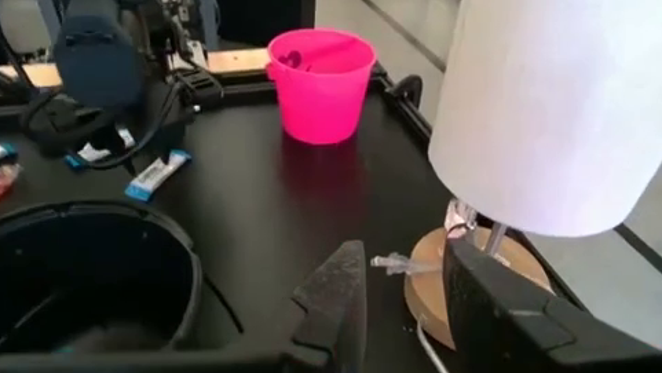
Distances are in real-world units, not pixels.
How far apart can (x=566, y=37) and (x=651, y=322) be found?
5.379 feet

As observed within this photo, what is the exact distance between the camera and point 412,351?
398mm

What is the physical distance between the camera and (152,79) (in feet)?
1.39

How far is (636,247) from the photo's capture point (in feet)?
5.65

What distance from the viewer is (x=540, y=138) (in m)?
0.25

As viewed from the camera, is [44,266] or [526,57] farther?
[44,266]

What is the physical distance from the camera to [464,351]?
3.52 inches

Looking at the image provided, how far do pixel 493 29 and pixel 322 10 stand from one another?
11.121ft

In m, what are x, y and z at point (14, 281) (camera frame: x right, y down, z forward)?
(-0.230, 0.069, 0.337)

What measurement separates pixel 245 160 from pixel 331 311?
545 millimetres

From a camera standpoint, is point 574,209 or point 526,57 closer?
point 526,57

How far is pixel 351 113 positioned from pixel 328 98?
2.05 inches

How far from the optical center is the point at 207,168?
583 millimetres

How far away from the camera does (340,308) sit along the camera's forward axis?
7.0 cm

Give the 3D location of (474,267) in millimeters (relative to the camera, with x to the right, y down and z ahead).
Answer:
(28, 16, 87)

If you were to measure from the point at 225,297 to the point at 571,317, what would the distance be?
403mm

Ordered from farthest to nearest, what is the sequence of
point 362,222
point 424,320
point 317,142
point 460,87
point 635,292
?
point 635,292 > point 317,142 > point 362,222 > point 424,320 > point 460,87

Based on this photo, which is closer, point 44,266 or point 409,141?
point 44,266

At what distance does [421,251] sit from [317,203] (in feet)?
0.51

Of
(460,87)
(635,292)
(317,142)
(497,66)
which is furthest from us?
(635,292)

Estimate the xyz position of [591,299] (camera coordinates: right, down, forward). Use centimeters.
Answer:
(91.0, 39.5, 150.1)

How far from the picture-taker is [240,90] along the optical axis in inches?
27.91

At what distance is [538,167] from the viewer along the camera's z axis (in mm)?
261
